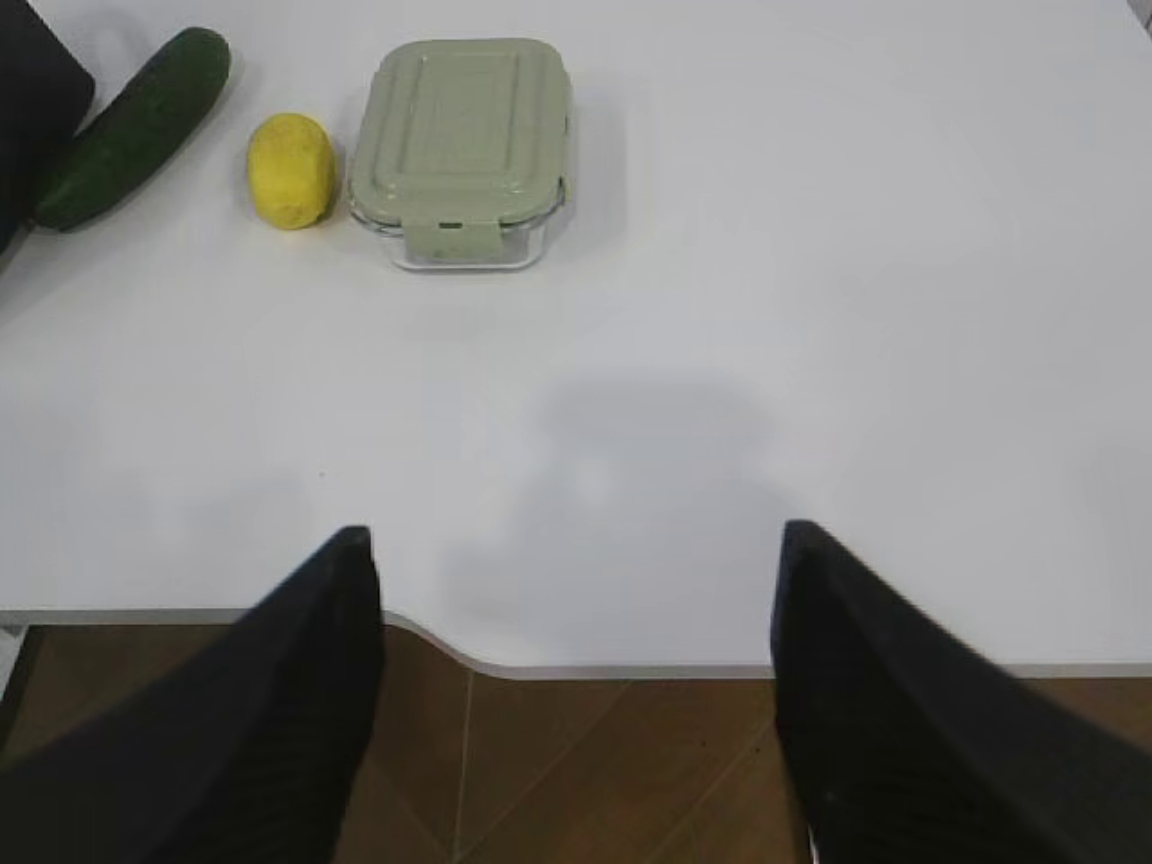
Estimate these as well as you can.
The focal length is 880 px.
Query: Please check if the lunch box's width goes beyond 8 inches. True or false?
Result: false
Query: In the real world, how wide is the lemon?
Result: Approximately 1.8 inches.
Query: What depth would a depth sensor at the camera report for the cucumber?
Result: Maybe 19.6 inches.
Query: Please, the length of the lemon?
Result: 2.6 inches, roughly.
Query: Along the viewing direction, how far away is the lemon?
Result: Around 18.3 inches.
